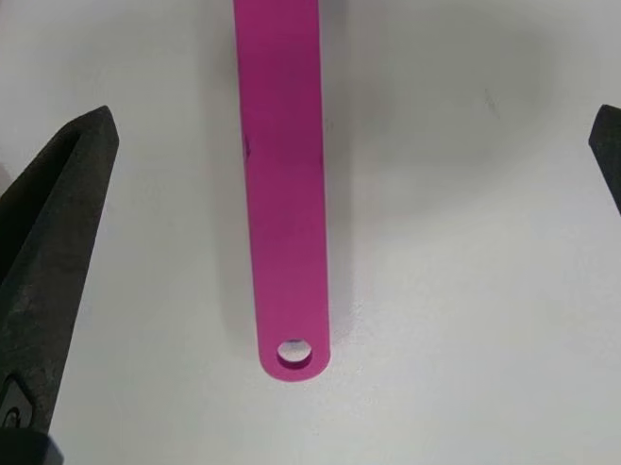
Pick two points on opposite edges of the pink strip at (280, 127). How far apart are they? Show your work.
Physical size ≈ 2.0 cm
Endpoints: (241, 129), (323, 125)
Size in pixels = sqrt((323 - 241)^2 + (129 - 125)^2) = 82 px
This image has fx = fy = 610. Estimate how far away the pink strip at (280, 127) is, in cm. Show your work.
Distance from the camera = focal length * physical size / size in pixels = 610 * 2.0 / 82 = 14.9 cm
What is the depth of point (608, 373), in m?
0.185
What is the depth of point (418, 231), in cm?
17.0
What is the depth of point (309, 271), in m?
0.160
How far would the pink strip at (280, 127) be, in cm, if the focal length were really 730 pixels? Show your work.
Distance from the camera = focal length * physical size / size in pixels = 730 * 2.0 / 82 = 17.8 cm
